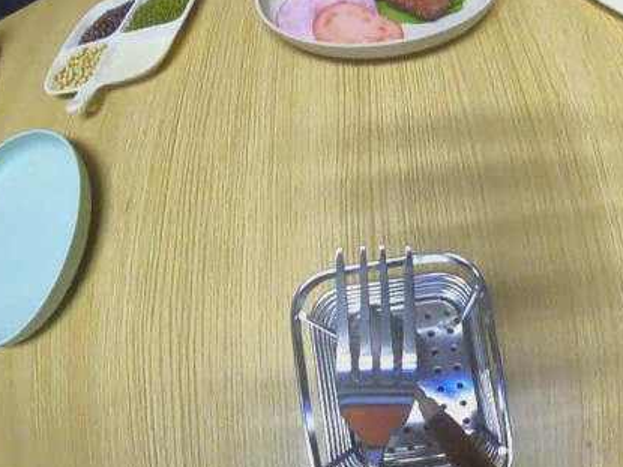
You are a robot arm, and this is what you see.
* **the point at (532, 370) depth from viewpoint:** 9 inches
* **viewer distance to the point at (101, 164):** 15 inches
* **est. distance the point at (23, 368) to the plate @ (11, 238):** 5 inches
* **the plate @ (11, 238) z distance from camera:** 15 inches
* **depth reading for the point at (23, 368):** 13 inches
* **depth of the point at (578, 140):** 11 inches
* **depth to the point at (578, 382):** 9 inches
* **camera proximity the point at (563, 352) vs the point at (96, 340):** the point at (563, 352)
